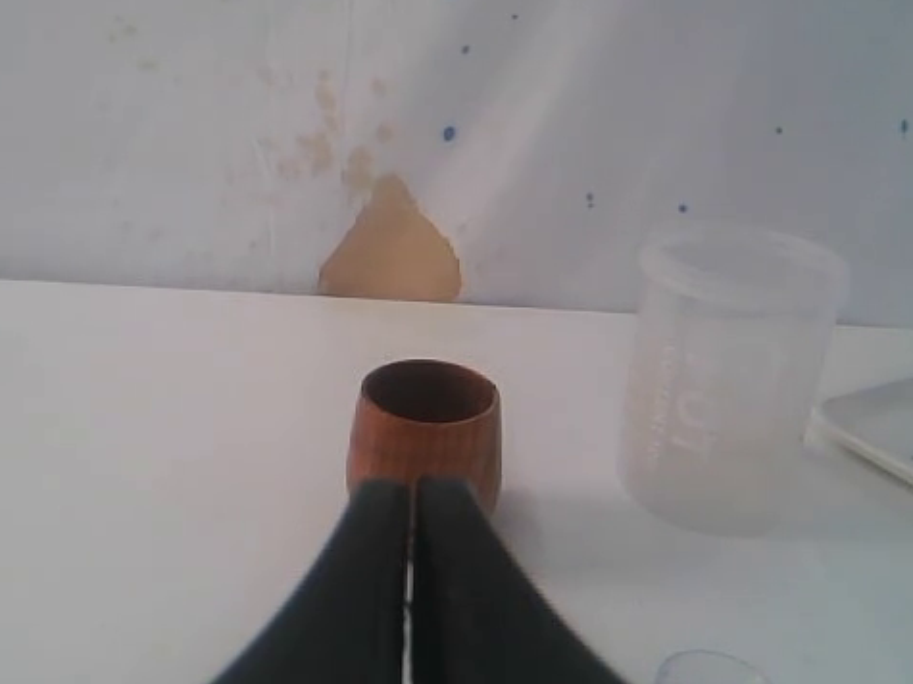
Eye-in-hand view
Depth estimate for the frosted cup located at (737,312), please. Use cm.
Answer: 44 centimeters, roughly.
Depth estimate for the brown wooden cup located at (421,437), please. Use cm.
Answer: 42 centimeters, roughly.
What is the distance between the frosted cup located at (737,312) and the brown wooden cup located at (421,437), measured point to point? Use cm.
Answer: ~16 centimeters
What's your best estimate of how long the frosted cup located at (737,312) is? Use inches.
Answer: Roughly 6 inches.
